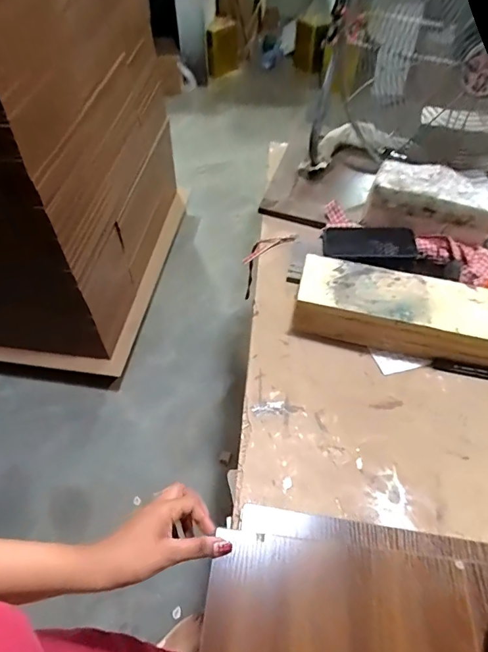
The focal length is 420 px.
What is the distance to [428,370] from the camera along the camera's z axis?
2.219 feet

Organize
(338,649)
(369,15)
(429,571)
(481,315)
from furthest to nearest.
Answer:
(369,15) → (481,315) → (429,571) → (338,649)

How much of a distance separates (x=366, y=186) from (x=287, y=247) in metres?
0.289

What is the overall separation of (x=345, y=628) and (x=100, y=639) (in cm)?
29.1

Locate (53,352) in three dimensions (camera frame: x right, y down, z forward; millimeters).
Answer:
(-770, 107, 1681)

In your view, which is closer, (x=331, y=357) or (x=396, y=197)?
(x=331, y=357)

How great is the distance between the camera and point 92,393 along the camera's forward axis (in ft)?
5.378

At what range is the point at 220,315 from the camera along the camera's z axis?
1922mm

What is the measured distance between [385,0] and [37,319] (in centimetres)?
145.6

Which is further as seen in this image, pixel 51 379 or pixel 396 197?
pixel 51 379

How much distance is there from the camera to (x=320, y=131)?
2.983ft

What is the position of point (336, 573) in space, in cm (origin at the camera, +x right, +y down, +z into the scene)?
(10.1, 27.1, 44.8)

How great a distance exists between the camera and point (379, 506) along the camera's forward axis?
0.536 metres

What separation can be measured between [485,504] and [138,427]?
48.05 inches

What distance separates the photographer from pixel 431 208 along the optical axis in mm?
785

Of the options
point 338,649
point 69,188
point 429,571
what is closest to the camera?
point 338,649

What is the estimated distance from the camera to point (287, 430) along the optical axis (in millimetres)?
588

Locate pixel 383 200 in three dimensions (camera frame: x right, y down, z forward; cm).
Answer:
(26.2, -23.4, 80.9)

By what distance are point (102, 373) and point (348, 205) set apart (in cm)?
112.3

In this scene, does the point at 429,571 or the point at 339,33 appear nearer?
the point at 429,571

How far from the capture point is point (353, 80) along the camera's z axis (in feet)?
2.808

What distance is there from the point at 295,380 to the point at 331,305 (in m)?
0.126

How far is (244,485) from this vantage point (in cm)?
53.7
